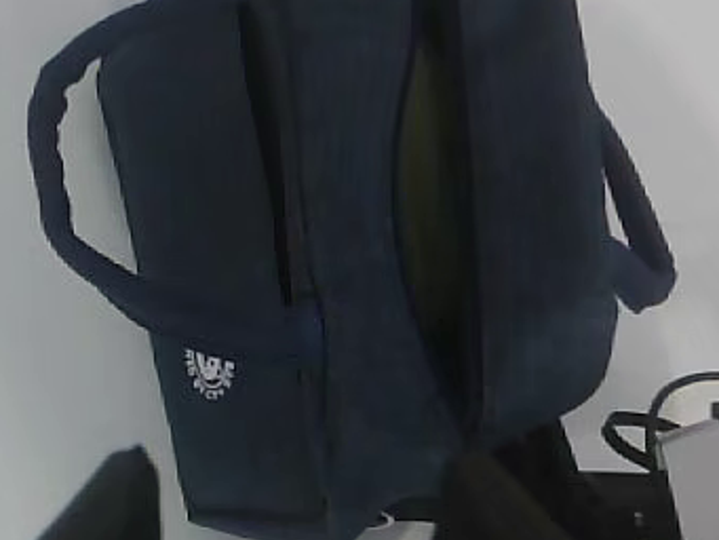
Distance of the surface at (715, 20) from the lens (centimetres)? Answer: About 57.1 cm.
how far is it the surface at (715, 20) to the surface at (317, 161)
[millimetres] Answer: Around 349 mm, point to point.
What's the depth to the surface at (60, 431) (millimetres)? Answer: It's about 384 mm away.
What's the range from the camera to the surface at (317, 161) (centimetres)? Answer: 30.4 cm, roughly.
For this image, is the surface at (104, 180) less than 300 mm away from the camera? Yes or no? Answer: no
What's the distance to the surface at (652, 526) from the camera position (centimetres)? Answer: 32.3 cm, roughly.
